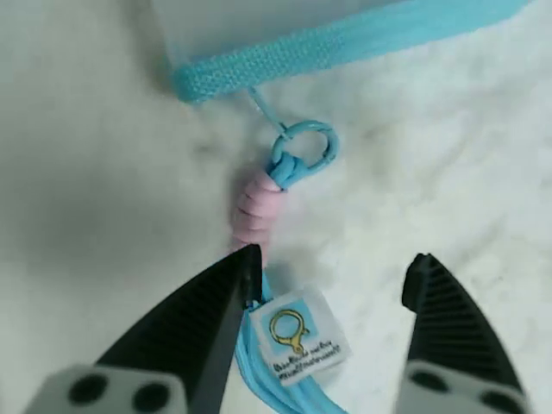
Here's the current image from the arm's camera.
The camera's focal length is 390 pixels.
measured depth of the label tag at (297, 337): 5.9 inches
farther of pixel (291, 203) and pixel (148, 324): Pixel (291, 203)
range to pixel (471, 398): 2.8 inches
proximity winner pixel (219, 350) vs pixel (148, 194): Pixel (219, 350)
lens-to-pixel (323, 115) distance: 5.8 inches
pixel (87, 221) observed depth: 5.9 inches
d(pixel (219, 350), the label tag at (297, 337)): 2.3 inches
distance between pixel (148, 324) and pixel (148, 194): 2.5 inches
